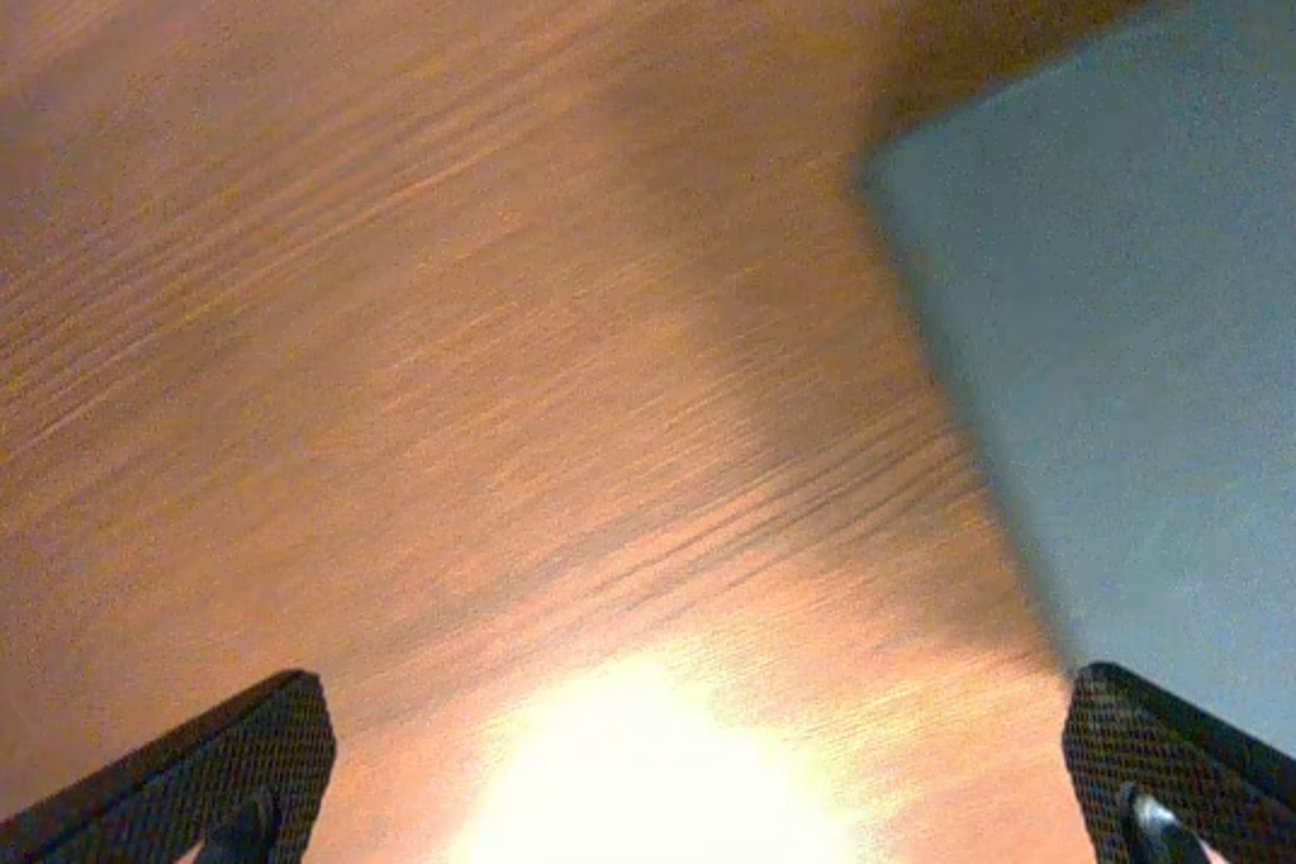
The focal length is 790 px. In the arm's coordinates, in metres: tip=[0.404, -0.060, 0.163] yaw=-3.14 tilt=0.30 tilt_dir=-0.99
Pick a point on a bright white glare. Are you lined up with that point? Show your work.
Bright white glare: pixel (631, 783)
Where the gripper would land: (786, 427)
Error right in the picture ≈ -0.055 m
Error up in the picture ≈ -0.144 m
Picture right, in the arm's axes = (cos(yaw), sin(yaw)) = (cos(-3.14), sin(-3.14)) = (-1.000, -0.002)
Picture up, in the arm's axes = (-sin(yaw), cos(yaw)) = (0.002, -1.000)
Move = error right × picture right + error up × picture up = -0.055 × (-1.000, -0.002) + (-0.144) × (0.002, -1.000) = (0.055, 0.144) m
New position = tip + move = (0.404, -0.060) + (0.055, 0.144) = (0.459, 0.084) m
Length of the move = √(0.055² + 0.144²) = 0.154 m
Lined up (within 0.02 m)? 0.154 ≥ 0.02, so no
